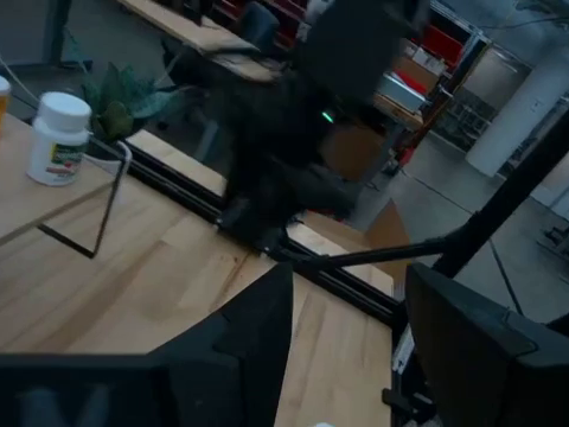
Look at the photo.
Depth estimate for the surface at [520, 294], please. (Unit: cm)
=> ~354.0 centimetres
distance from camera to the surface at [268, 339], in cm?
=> ~7.4 centimetres
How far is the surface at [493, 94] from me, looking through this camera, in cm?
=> ~525.0 centimetres
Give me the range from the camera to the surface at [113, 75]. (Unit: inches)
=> ~23.9 inches
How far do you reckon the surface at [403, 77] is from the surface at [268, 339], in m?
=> ~3.091 metres
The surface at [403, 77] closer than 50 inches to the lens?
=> no
